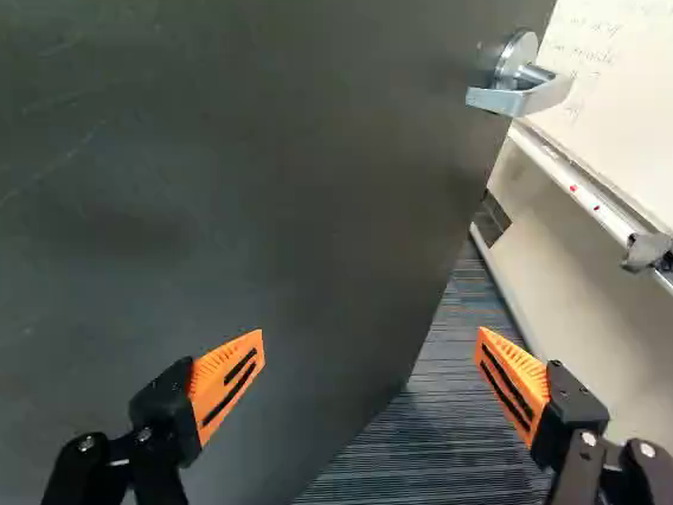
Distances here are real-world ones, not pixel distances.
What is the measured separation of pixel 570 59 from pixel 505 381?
4.054 ft

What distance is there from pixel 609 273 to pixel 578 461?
1099mm

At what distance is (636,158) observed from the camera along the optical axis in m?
0.65

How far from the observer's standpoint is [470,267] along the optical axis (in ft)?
4.87

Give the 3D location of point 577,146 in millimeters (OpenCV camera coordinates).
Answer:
(764, -339, 843)

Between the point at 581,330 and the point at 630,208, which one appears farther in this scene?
the point at 581,330

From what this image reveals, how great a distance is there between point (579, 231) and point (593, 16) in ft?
2.19

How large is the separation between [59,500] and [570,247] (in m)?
1.35

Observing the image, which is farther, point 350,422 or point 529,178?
point 529,178

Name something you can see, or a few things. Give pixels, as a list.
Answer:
- silver lever handle [524,88]

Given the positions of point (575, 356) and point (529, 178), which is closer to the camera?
point (575, 356)

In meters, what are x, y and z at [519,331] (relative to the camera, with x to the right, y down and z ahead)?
(0.832, 0.356, 1.186)

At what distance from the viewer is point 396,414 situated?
0.95 meters

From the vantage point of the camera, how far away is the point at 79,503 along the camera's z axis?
0.08m

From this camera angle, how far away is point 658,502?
0.217ft

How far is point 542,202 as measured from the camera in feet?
3.96

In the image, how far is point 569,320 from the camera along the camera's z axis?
958 mm

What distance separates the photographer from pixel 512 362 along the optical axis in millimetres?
129
